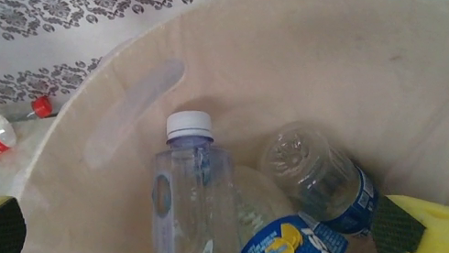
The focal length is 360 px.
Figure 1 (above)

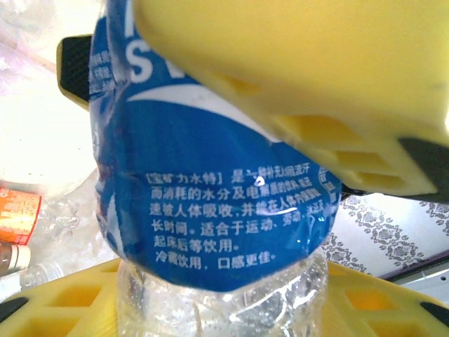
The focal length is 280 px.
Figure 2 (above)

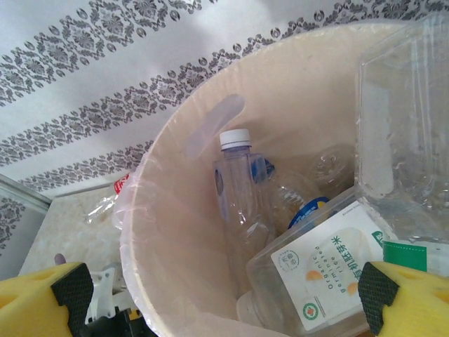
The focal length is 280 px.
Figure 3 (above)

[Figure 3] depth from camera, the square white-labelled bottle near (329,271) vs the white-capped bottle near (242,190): closer
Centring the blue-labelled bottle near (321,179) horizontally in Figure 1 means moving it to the left.
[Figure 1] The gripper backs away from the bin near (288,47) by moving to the left.
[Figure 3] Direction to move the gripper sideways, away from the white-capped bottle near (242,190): left.
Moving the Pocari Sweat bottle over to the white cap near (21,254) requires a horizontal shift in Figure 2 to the left.
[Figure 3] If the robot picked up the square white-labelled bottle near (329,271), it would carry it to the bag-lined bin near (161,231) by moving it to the left in the frame.
